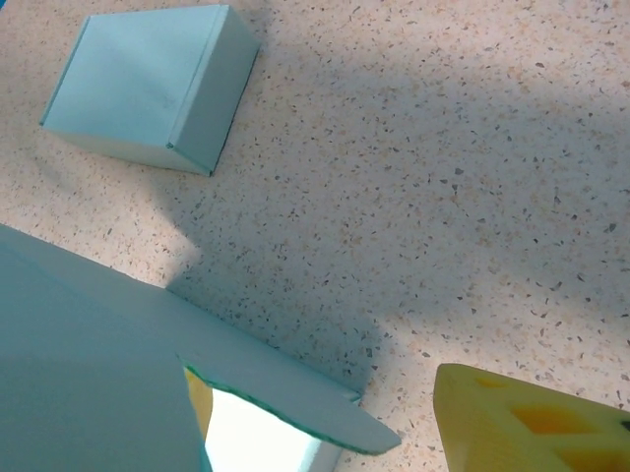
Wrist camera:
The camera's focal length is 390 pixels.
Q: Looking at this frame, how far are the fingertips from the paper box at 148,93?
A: ~9.4 in
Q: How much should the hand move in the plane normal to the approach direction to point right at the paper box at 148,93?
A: left by 4.5 in, then up by 1.8 in
